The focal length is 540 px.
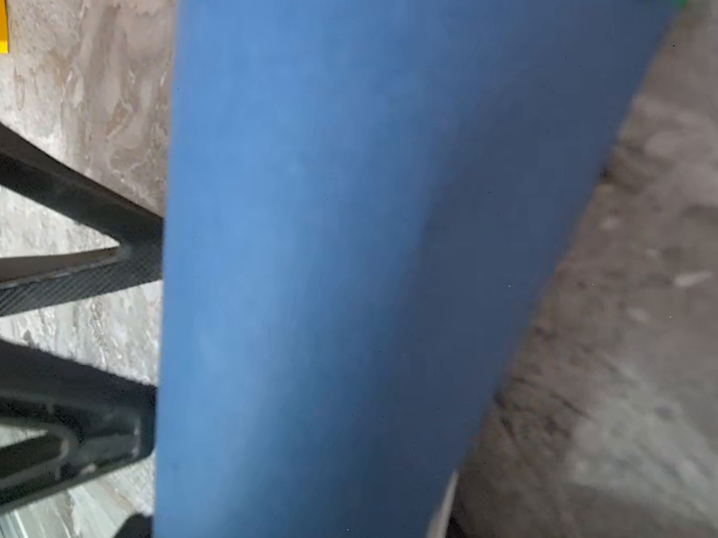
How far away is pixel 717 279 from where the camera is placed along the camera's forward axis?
7.0 cm

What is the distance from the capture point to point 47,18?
0.18 m

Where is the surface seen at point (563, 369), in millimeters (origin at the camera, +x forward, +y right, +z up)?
(83, 29, -13)

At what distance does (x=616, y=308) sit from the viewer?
0.08 metres

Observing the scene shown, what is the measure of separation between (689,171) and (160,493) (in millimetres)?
82

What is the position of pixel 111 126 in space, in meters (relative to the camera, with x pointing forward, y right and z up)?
(0.160, -0.079, 0.042)

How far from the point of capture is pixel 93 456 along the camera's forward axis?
9.1 cm

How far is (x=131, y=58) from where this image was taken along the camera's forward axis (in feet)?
0.48

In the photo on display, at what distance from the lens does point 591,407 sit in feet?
0.27

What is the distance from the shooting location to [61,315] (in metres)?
0.21

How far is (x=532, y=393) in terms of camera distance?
87mm

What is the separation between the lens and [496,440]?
92 mm

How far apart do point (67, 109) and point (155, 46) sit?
66 millimetres

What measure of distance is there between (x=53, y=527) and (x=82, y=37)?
22.0 cm

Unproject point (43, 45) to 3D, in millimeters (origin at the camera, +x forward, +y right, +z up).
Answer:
(185, -119, 78)
